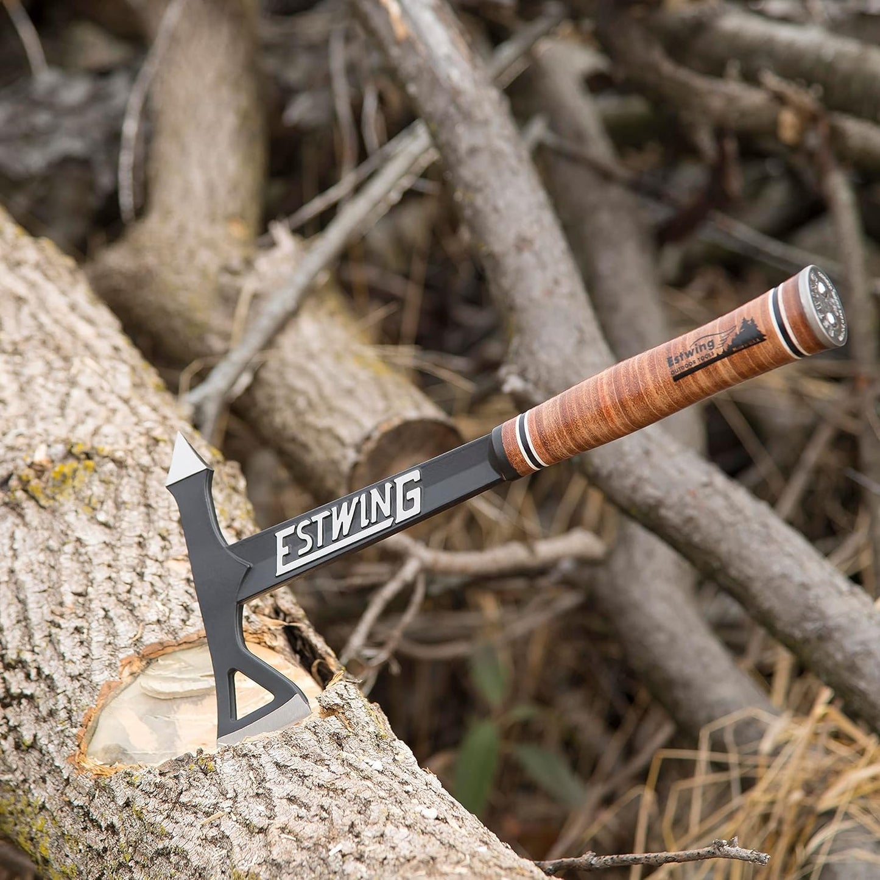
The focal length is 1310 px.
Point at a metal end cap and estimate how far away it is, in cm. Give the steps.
Location: (823, 306)
Edges: (807, 267), (838, 347)
Size in the image = √((838 - 807)² + (347 - 267)²) = 86 px
Real size ≈ 4.3 cm
Distance from the camera = focal length · real size / size in the image = 1310 · 4.3 / 86 = 65.5 cm
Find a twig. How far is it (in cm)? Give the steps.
Location: (337, 241)
Edges: (196, 421), (555, 9)
Size in the image = √((555 - 196)² + (421 - 9)²) = 546 px
Real size ≈ 48.7 cm
Distance from the camera = focal length · real size / size in the image = 1310 · 48.7 / 546 = 116.8 cm
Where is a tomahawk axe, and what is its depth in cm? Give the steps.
Location: (472, 472)
Edges: (203, 614), (836, 292)
Size in the image = √((836 - 203)² + (614 - 292)²) = 710 px
Real size ≈ 39.6 cm
Distance from the camera = focal length · real size / size in the image = 1310 · 39.6 / 710 = 73.1 cm
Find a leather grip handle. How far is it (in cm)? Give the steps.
Location: (678, 374)
Edges: (503, 453), (838, 298)
Size in the image = √((838 - 503)² + (453 - 298)²) = 369 px
Real size ≈ 19.2 cm
Distance from the camera = focal length · real size / size in the image = 1310 · 19.2 / 369 = 68.2 cm
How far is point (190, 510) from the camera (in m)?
0.781
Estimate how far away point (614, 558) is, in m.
1.209
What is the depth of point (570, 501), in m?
1.437
